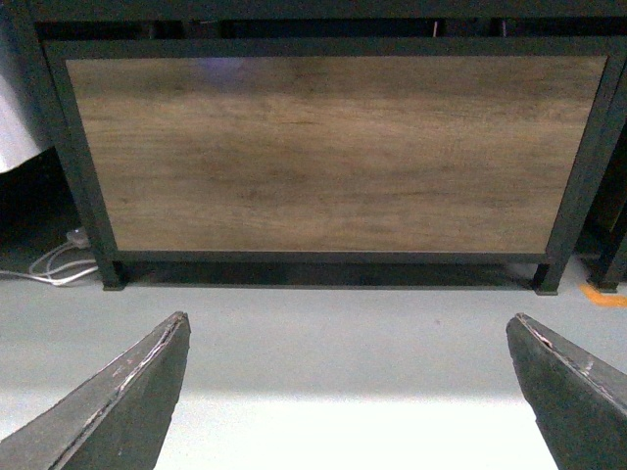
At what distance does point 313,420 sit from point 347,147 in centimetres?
49.2

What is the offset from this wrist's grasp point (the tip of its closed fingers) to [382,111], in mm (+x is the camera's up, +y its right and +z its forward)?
(252, 114, 592)

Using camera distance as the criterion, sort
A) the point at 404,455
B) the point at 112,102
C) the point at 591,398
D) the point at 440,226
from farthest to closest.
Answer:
the point at 440,226, the point at 112,102, the point at 404,455, the point at 591,398

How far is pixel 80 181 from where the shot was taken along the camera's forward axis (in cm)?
79.5

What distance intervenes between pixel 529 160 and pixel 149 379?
2.716ft

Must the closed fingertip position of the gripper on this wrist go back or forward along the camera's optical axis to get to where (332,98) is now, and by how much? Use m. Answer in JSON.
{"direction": "forward", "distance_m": 0.594}

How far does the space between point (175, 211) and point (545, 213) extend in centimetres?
77.0

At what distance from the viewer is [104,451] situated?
0.067 metres

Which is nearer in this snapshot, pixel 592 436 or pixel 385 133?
pixel 592 436

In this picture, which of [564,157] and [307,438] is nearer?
[307,438]

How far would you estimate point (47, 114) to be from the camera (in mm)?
727

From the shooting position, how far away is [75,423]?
63mm

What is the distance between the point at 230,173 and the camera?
774mm

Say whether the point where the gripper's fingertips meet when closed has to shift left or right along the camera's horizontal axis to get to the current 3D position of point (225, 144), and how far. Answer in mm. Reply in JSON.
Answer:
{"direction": "left", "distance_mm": 175}

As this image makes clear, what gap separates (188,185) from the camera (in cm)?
78.3

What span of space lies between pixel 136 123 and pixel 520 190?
2.483 feet

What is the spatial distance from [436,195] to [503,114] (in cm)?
18.9

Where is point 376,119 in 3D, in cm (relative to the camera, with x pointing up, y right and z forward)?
(21.6, 11.3, 70.0)

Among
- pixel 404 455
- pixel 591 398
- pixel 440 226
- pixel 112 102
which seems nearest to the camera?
pixel 591 398

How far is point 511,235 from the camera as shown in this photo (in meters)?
0.836

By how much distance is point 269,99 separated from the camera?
27.48 inches

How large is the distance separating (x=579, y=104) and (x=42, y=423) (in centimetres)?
86.6

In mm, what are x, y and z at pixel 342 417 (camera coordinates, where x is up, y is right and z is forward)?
(-301, 48, 657)

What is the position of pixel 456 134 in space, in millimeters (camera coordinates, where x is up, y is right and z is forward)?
(196, 264, 723)

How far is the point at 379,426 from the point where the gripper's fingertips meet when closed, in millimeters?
621

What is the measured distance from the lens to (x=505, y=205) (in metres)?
0.794

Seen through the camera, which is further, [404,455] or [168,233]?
[168,233]
